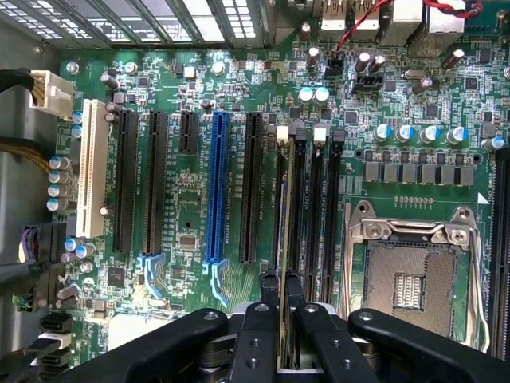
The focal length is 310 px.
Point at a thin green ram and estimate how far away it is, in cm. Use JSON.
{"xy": [279, 240], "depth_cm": 19.1}
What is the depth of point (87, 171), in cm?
19.3
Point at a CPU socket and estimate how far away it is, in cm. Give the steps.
Location: (406, 279)
Edges: (343, 270), (480, 278)
Apparent size = sqrt((480 - 343)^2 + (278 - 270)^2) = 137 px
Actual size ≈ 7.5 cm
Depth = focal length * actual size / apparent size = 310 * 7.5 / 137 = 17.0 cm
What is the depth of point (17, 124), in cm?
19.0
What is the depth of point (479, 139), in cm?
17.9
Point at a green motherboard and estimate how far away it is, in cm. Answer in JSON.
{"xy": [192, 200], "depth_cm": 19.9}
